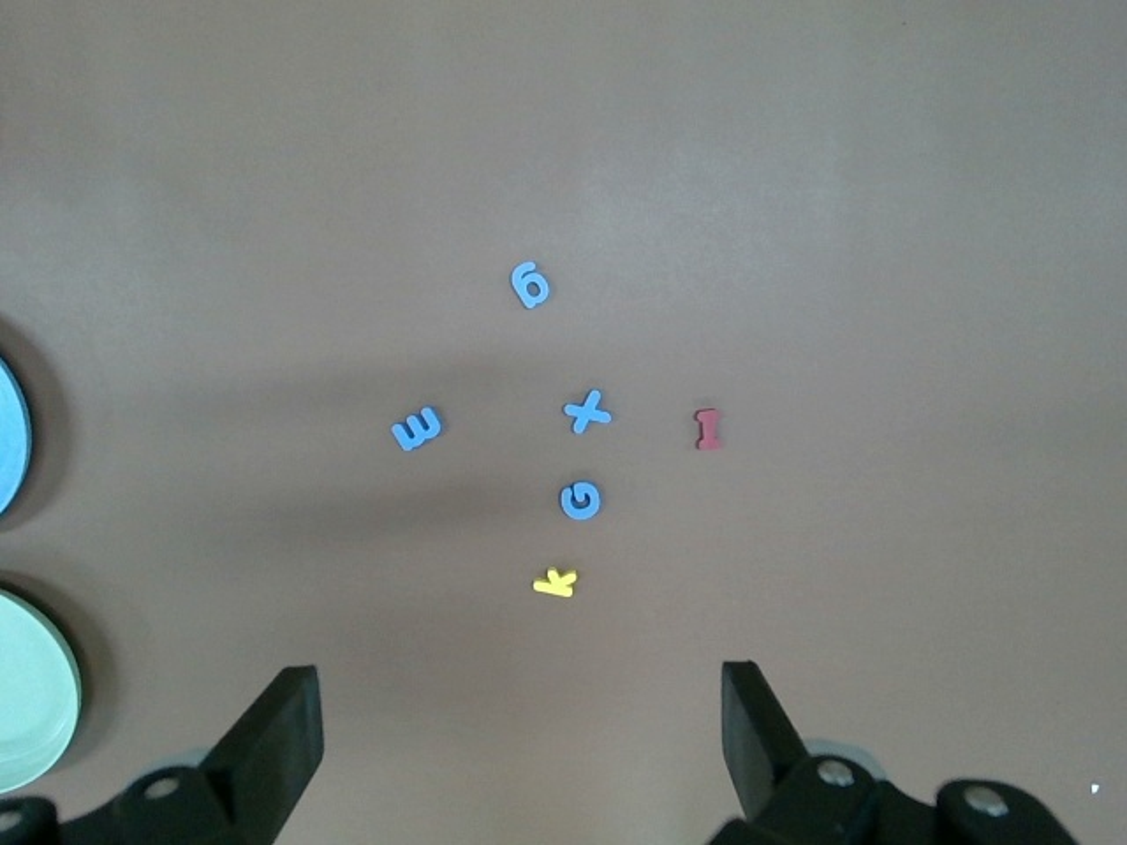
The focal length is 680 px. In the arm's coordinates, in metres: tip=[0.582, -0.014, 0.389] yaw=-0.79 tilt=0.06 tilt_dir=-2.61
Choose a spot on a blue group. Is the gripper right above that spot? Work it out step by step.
Blue group: pixel (589, 412)
Going straight down, the gripper lands at: (556, 413)
Offset right in the picture ≈ 0.025 m
Offset up in the picture ≈ 0.000 m
Picture right, in the arm's axes = (cos(yaw), sin(yaw)) = (cos(-0.79), sin(-0.79)) = (0.704, -0.710)
Picture up, in the arm's axes = (-sin(yaw), cos(yaw)) = (0.710, 0.704)
Move = offset right × picture right + offset up × picture up = 0.025 × (0.704, -0.710) + 0.000 × (0.710, 0.704) = (0.018, -0.018) m
Target = tip + move = (0.582, -0.014) + (0.018, -0.018) = (0.600, -0.032) m
Distance to move = √(0.018² + (-0.018)²) = 0.025 m
Lined up (within 0.02 m)? 0.025 ≥ 0.02, so no
